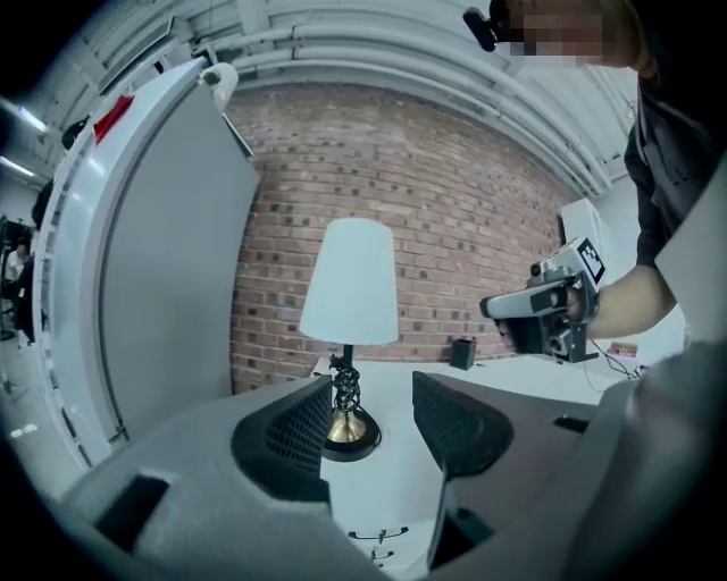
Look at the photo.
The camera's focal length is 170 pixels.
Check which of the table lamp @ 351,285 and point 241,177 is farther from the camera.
Point 241,177
